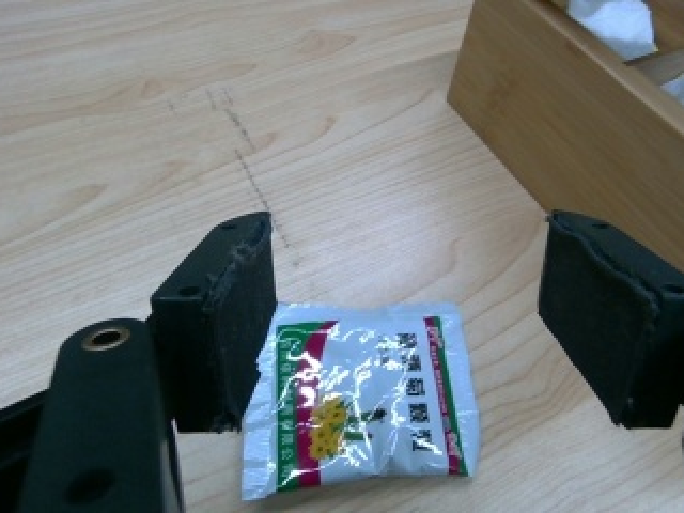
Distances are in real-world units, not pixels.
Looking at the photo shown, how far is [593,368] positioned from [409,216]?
0.137 metres

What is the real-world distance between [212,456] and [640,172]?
0.185 metres

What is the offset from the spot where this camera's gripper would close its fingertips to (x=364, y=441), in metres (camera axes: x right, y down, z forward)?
(-0.006, 0.066, 0.047)

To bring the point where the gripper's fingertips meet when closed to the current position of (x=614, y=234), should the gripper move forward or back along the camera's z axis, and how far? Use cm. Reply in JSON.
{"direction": "back", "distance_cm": 1.8}

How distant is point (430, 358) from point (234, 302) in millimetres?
106

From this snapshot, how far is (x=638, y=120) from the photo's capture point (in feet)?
0.529

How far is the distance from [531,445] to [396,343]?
0.061 m

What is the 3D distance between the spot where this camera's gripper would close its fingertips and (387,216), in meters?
0.109

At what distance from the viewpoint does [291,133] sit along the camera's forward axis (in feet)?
0.793

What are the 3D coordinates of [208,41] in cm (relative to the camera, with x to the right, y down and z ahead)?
(-7.9, -12.7, 28.1)

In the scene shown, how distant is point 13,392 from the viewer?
0.554 feet

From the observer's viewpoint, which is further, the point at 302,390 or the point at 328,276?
the point at 328,276

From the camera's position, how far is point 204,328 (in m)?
0.075

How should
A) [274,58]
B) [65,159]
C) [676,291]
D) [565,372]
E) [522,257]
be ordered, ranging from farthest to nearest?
[274,58] > [65,159] > [522,257] > [565,372] > [676,291]

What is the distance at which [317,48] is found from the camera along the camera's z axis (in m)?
0.282

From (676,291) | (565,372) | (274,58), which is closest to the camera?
(676,291)

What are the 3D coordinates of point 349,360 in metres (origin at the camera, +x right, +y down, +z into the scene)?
(0.003, 0.038, 0.170)

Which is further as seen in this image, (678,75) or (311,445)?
(678,75)

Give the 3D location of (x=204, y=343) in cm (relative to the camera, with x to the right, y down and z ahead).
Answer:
(-2.2, 1.4, 7.6)

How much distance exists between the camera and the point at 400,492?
154 mm

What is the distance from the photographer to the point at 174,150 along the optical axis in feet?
0.762

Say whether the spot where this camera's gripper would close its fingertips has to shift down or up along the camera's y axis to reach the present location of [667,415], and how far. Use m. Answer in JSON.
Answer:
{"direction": "down", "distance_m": 0.032}

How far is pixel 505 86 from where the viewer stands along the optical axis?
21.5cm

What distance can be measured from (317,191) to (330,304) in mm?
60

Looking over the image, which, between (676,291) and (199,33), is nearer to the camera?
(676,291)

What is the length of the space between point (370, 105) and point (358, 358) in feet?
0.489

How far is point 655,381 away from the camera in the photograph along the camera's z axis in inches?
2.86
